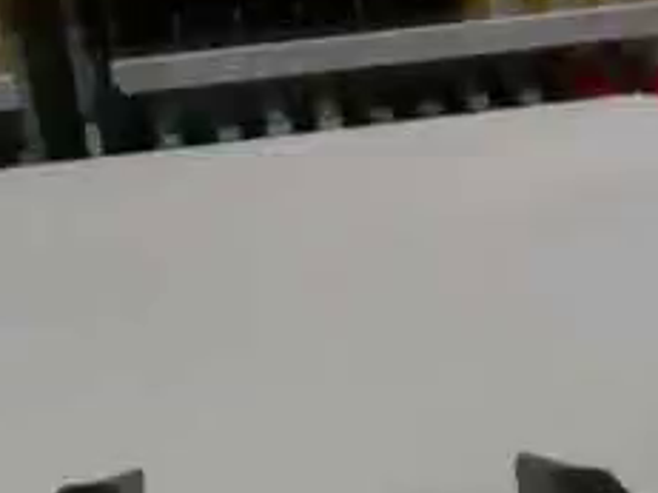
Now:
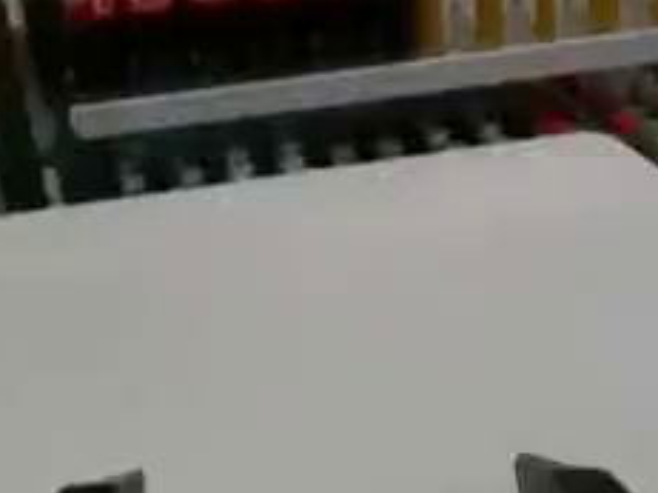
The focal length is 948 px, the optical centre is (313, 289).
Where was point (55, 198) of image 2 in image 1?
[95, 152]
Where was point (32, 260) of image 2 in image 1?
[86, 208]
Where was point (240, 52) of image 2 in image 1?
[283, 10]
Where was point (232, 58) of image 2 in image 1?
[274, 15]
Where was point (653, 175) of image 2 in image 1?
out of view
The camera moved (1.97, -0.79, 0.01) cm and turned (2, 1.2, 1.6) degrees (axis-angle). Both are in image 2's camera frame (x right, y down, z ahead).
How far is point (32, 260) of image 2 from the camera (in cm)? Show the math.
Match in image 1: (86, 208)
Lens distortion: small
With the camera's turn undone = (86, 208) rotated by (-2, -1.2, -1.6) degrees = (64, 248)
Shift in x = 64 - 32 = 32 px
Pixels from centre = 64 - 313 = -249 px
Depth = (focal length * move right - pixels from centre * move ahead) / shift = (948 * 1.97 - (-249) * 0.01) / 32 = (1867.56 - (-2.49)) / 32 = 1870.05 / 32 = 58.4 cm
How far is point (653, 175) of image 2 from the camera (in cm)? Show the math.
Match in image 1: out of view, so can't triangulate
Estimated depth ≈ 62.1 cm
